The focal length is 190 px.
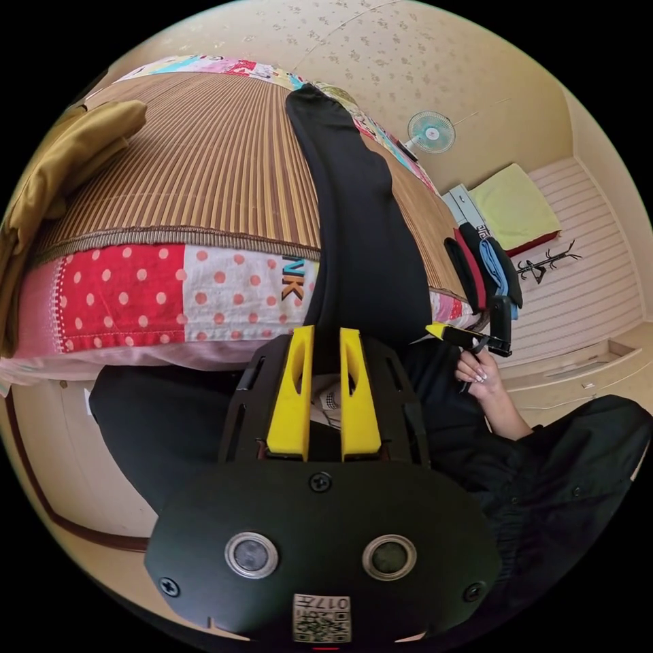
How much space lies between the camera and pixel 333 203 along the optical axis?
0.833 feet
